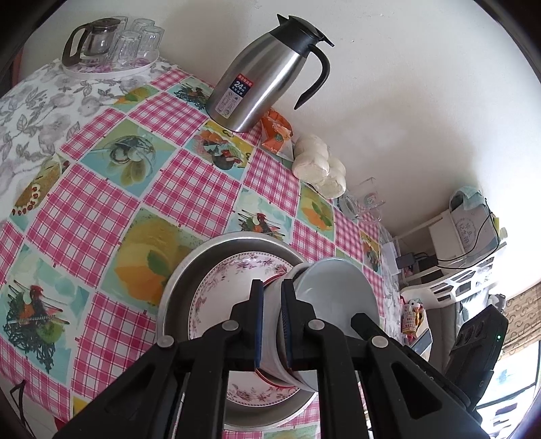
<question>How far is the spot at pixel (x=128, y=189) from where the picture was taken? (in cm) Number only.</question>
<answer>22.0</answer>
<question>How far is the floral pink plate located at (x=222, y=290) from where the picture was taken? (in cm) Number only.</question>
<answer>22.0</answer>
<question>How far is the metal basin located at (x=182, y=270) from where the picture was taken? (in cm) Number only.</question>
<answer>17.3</answer>
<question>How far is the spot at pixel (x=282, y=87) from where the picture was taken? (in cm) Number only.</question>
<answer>33.0</answer>
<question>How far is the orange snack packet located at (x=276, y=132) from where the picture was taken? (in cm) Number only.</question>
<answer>41.3</answer>
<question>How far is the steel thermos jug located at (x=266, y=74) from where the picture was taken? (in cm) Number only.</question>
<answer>29.2</answer>
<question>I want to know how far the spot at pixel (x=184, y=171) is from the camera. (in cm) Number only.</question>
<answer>28.8</answer>
